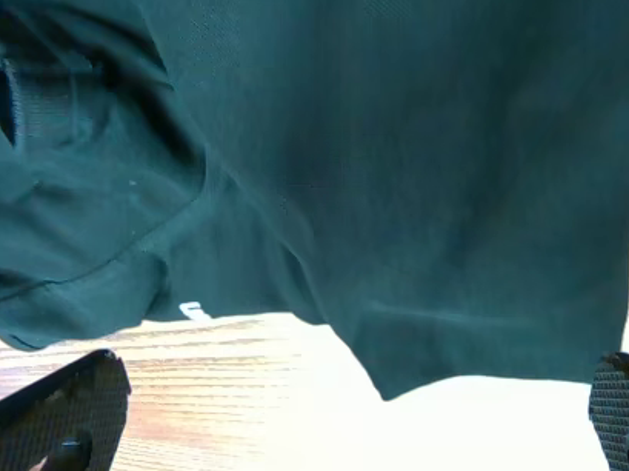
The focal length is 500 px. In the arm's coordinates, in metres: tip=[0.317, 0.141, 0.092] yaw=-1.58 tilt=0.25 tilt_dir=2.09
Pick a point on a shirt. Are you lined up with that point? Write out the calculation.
Shirt: at (379, 120)
Spot straight below the gripper: (414, 170)
Error right in the image ≈ -0.013 m
Error up in the image ≈ 0.015 m
Image right, in the arm's axes = (cos(yaw), sin(yaw)) = (cos(-1.58), sin(-1.58)) = (-0.009, -1.000)
Image up, in the arm's axes = (-sin(yaw), cos(yaw)) = (1.000, -0.009)
Move = error right × image right + error up × image up = -0.013 × (-0.009, -1.000) + 0.015 × (1.000, -0.009) = (0.015, 0.013) m
Goal = tip + move = (0.317, 0.141) + (0.015, 0.013) = (0.332, 0.154) m
Distance to move = √(0.015² + 0.013²) = 0.01985 m
Lined up (within 0.02 m)? 0.01985 < 0.02, so yes
